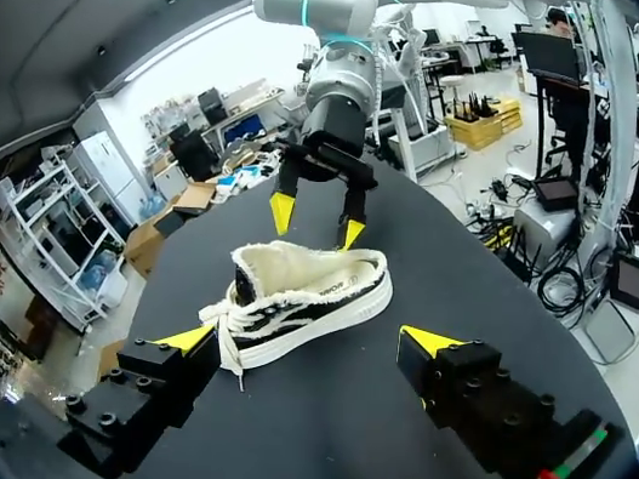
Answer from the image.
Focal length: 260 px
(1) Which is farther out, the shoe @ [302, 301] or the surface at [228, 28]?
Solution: surface at [228, 28]
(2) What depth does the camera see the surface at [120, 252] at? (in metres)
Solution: 2.779
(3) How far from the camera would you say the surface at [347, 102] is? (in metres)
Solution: 0.286
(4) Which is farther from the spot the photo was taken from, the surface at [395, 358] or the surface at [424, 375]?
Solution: surface at [395, 358]
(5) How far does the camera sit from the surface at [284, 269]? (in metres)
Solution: 0.300
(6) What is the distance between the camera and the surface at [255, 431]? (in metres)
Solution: 0.220
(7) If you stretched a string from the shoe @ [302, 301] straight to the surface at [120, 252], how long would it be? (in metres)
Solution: 3.740
